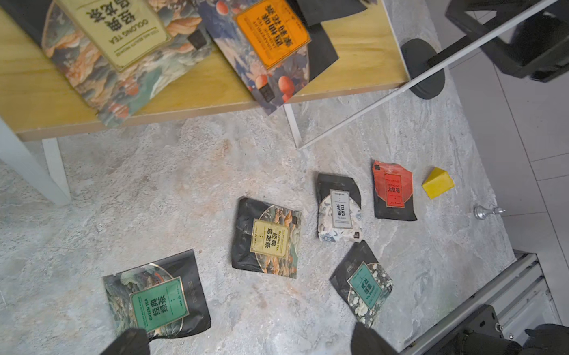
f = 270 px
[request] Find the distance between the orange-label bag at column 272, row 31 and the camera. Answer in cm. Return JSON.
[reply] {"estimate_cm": 17.3}
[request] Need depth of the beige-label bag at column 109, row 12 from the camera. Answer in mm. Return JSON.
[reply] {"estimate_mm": 126}
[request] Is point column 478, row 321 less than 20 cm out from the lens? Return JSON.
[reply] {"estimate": false}
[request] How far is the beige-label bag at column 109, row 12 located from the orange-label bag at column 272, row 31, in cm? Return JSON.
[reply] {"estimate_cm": 9.1}
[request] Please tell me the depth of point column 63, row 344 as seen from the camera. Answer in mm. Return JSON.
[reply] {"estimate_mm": 206}
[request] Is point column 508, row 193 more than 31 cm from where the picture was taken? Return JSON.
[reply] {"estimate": true}
